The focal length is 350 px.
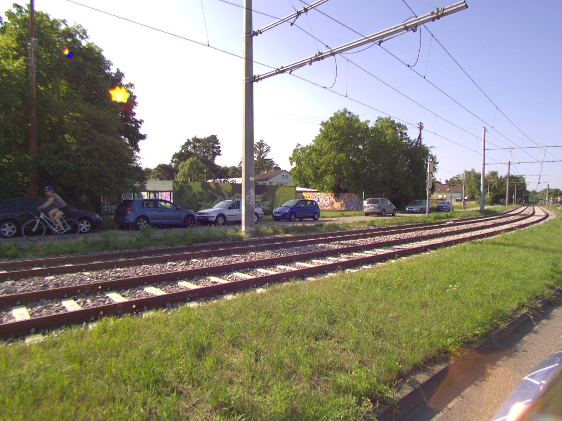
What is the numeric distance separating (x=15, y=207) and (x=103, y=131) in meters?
8.44

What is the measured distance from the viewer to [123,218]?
15189 mm

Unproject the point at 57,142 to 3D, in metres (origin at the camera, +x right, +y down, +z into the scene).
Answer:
(-9.99, -2.92, 14.87)

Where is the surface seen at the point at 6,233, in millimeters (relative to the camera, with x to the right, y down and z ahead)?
(-9849, 798, 11860)

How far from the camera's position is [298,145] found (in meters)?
51.1

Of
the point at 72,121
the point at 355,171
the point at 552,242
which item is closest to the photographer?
the point at 552,242

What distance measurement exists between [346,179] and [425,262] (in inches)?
1579

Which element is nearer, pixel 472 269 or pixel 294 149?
pixel 472 269

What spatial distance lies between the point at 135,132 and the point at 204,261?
28.9 metres

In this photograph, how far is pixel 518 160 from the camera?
41.9 meters

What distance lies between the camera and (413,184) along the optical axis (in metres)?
47.0

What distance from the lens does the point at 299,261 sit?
28.7 feet

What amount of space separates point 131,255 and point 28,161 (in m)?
8.62

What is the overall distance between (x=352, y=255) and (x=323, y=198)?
147ft

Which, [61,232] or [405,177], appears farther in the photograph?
[405,177]

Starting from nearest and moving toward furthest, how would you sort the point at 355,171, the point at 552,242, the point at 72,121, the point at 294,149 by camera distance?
the point at 552,242
the point at 72,121
the point at 355,171
the point at 294,149

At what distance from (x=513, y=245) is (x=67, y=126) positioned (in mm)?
17611

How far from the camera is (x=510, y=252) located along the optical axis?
8545 millimetres

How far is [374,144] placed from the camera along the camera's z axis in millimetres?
46088

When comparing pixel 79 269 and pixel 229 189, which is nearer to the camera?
pixel 79 269

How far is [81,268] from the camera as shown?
23.0ft

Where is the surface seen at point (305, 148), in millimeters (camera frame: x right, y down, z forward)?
(3386, -8395, 49618)

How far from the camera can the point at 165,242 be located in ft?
35.9
